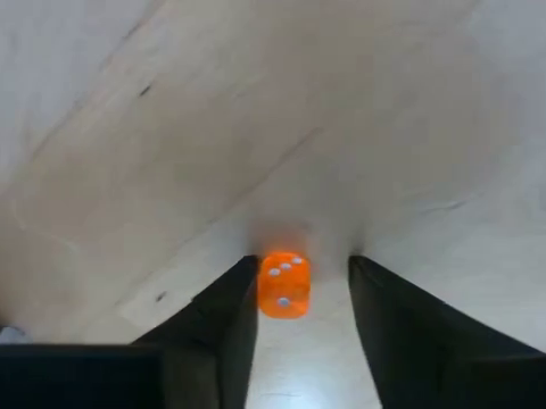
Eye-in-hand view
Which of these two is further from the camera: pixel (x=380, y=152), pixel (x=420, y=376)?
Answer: Pixel (x=380, y=152)
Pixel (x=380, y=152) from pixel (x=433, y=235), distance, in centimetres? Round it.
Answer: 4 cm
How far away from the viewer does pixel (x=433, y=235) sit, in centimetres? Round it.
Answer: 12 cm
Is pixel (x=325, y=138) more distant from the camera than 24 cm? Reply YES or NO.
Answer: NO
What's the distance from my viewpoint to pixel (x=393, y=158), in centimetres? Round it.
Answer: 11 cm
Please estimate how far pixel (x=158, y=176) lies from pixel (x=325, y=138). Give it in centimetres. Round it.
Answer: 5 cm
